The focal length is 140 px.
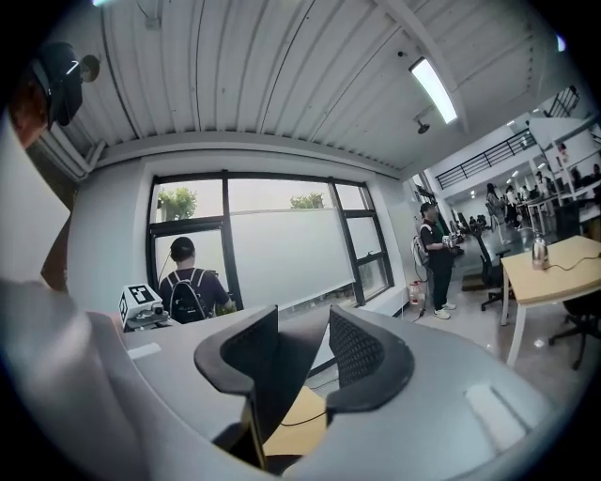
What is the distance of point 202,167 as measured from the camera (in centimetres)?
141.8

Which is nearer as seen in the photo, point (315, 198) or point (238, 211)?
point (238, 211)

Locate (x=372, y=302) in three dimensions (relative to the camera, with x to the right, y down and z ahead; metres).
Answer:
(1.081, 0.996, 1.974)

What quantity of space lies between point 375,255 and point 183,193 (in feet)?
10.040

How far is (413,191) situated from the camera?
10.925ft

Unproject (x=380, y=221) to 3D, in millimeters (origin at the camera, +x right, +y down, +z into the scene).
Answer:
(1501, -348, 2525)

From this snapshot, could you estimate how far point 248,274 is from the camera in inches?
59.90

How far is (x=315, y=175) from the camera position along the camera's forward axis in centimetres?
221.2

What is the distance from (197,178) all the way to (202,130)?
0.598 metres

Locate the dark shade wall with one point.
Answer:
(287,376)

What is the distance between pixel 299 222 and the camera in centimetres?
195.4

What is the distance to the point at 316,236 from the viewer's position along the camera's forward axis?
79.50 inches

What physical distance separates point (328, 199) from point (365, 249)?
3.552 feet

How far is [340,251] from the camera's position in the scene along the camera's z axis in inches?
83.96

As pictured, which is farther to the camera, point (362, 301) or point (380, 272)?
point (380, 272)

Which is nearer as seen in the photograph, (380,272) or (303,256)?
(303,256)

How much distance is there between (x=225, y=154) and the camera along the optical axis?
1.383 metres

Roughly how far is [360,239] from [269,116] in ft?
7.271
